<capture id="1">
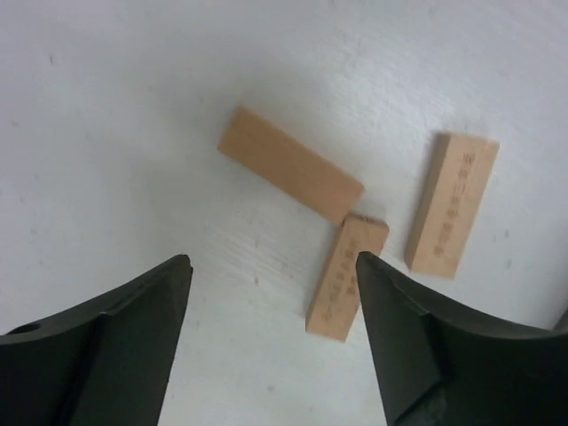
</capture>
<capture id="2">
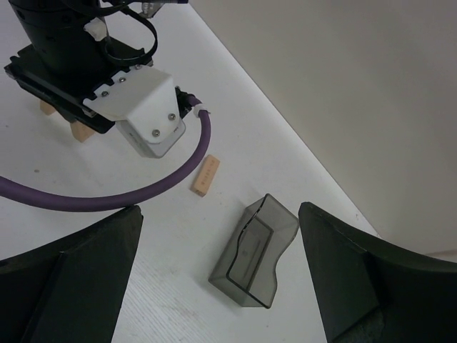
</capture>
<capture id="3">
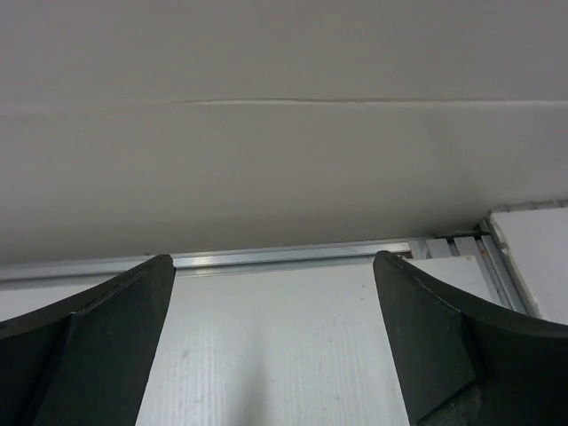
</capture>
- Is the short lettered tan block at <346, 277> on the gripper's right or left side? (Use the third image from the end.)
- right
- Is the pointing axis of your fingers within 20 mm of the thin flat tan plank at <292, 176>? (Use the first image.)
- yes
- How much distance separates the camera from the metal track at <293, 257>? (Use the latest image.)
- around 321 mm
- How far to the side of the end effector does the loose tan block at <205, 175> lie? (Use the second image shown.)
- left: 35 mm
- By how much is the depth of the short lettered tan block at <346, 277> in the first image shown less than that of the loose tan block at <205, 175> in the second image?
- 283 mm
